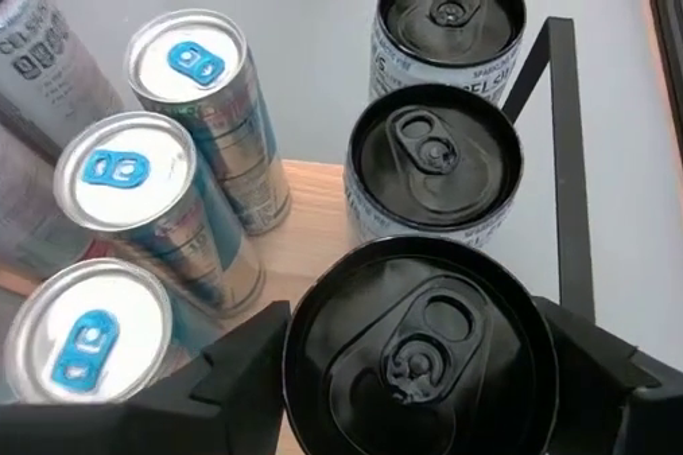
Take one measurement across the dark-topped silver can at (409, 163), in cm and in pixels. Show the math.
Physical size ≈ 5.4 cm
Edges: (347, 159), (522, 171)
Size in the image = √((522 - 347)² + (171 - 159)²) = 175 px
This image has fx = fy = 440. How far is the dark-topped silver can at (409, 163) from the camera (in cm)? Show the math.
Depth = focal length × physical size / size in the image = 440 × 5.4 / 175 = 13.6 cm
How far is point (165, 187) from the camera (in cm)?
16.1
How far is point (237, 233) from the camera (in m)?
0.219
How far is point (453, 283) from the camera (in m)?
0.095
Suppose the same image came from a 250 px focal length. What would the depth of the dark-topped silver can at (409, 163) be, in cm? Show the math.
Depth = focal length × physical size / size in the image = 250 × 5.4 / 175 = 7.7 cm
